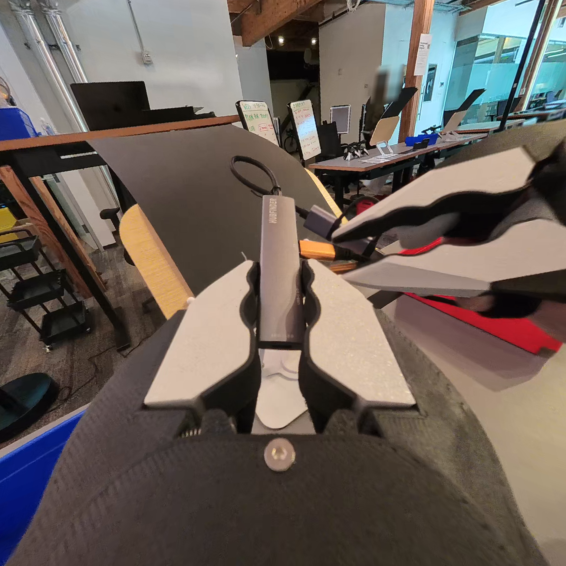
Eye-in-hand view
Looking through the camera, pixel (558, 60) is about 483 cm away.
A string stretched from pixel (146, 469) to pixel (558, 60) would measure 844 cm.
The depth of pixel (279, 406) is 39 cm.
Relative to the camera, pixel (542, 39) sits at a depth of 462 cm.
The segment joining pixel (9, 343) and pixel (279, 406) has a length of 252 cm.
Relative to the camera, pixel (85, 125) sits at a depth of 306 cm.
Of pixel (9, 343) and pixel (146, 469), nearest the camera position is pixel (146, 469).
